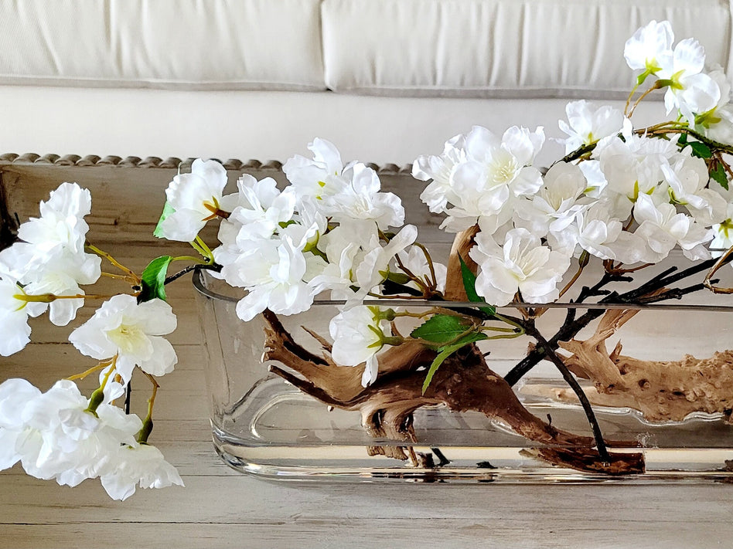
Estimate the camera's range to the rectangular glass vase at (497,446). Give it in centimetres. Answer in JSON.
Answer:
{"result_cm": 68.5}
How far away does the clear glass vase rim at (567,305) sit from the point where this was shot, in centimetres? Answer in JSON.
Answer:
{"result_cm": 62.2}
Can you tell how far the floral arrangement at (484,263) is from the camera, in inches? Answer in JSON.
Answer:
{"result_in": 22.7}
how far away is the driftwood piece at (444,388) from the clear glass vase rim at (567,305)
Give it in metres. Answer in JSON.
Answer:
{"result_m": 0.099}
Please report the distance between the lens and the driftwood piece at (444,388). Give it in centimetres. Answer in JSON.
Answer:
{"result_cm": 66.5}
